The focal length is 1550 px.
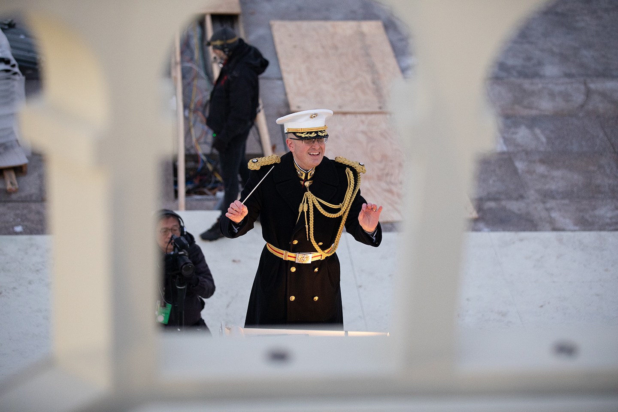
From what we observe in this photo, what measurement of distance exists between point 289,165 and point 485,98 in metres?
4.18

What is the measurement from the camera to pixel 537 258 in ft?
38.5

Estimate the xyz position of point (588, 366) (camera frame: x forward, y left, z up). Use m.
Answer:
(3.63, -0.66, -0.38)

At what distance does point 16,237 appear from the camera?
37.6ft

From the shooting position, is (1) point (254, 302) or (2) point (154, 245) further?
(1) point (254, 302)

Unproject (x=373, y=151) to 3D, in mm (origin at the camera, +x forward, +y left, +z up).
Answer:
(14094, -589, 495)

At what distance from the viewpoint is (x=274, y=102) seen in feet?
53.4

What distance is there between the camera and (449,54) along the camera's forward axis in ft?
9.90

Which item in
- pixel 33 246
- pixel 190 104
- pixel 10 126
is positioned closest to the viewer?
pixel 33 246

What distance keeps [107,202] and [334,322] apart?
4764mm

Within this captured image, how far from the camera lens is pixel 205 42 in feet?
62.0

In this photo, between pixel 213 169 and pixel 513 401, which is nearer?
pixel 513 401

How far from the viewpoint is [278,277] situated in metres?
7.48

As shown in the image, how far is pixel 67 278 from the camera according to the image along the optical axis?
329 centimetres

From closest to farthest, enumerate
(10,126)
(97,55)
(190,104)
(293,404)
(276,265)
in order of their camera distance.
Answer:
(97,55)
(293,404)
(276,265)
(10,126)
(190,104)

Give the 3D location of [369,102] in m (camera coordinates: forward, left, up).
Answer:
(15.58, -0.61, 1.04)

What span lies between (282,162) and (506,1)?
452cm

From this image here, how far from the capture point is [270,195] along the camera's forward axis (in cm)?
740

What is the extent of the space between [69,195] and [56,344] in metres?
0.48

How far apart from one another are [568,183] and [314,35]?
5.17m

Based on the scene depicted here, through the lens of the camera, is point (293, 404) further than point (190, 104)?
No

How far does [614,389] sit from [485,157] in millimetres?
10776

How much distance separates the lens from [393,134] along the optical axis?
14.5 metres
